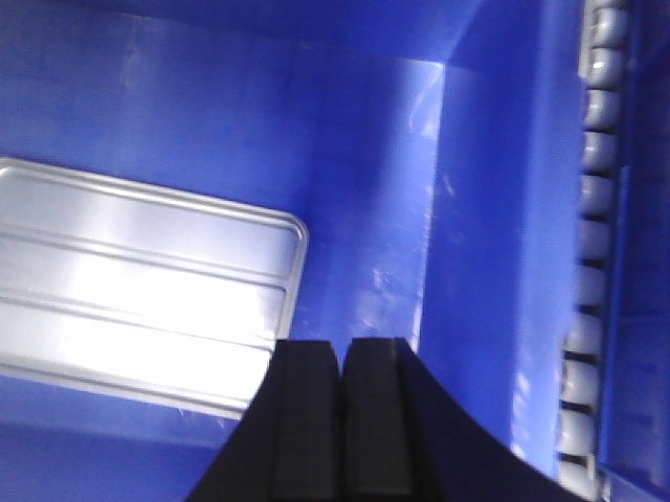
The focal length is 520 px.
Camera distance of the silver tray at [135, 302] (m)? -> That's 0.356 meters.
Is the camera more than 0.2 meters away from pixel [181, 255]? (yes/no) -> Yes.
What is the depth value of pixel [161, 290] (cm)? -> It's 35.9 centimeters away.
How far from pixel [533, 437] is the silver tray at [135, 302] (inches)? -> approx 10.8 inches
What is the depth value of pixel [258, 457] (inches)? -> The depth is 2.9 inches.
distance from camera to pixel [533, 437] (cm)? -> That's 17.0 centimeters.
